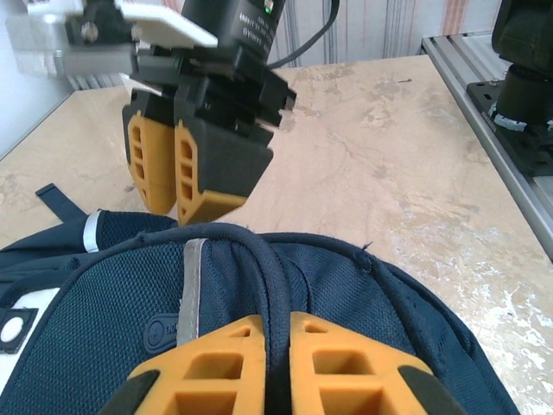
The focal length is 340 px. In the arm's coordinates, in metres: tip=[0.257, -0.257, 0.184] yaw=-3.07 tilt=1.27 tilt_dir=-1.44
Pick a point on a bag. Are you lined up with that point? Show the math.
Bag: at (95, 333)
Spot straight below the gripper: (275, 328)
Error right in the picture ≈ -0.072 m
Error up in the picture ≈ 0.013 m
Picture right, in the arm's axes = (cos(yaw), sin(yaw)) = (cos(-3.07), sin(-3.07)) = (-0.997, -0.072)
Picture up, in the arm's axes = (-sin(yaw), cos(yaw)) = (0.072, -0.997)
Move = error right · picture right + error up · picture up = -0.072 · (-0.997, -0.072) + 0.013 · (0.072, -0.997) = (0.073, -0.008) m
New position = tip + move = (0.257, -0.257) + (0.073, -0.008) = (0.330, -0.265) m
Distance to move = √(0.073² + (-0.008)²) = 0.073 m
Lined up (within 0.02 m)? 0.073 ≥ 0.02, so no
